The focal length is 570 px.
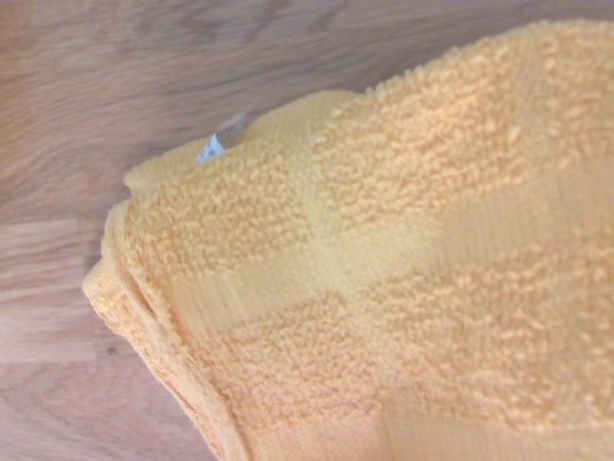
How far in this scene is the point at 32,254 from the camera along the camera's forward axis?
204 mm

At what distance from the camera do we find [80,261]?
201mm

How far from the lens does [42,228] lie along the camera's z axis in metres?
0.202

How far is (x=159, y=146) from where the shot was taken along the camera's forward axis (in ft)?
0.628

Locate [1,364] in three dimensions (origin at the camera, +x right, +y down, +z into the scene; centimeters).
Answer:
(-11.4, 4.8, 21.1)

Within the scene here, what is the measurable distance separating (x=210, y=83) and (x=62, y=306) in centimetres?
9.4

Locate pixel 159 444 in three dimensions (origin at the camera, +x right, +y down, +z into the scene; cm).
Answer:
(-5.5, 7.4, 20.4)

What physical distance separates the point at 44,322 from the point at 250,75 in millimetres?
114

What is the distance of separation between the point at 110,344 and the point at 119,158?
65mm

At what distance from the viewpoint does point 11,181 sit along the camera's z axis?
0.662 feet

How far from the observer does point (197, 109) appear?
0.188 metres

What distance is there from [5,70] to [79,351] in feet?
0.327

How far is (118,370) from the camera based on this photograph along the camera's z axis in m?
0.204

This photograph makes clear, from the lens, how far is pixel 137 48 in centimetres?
18.9

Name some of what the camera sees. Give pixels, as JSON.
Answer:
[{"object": "small pale tag", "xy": [210, 147]}]
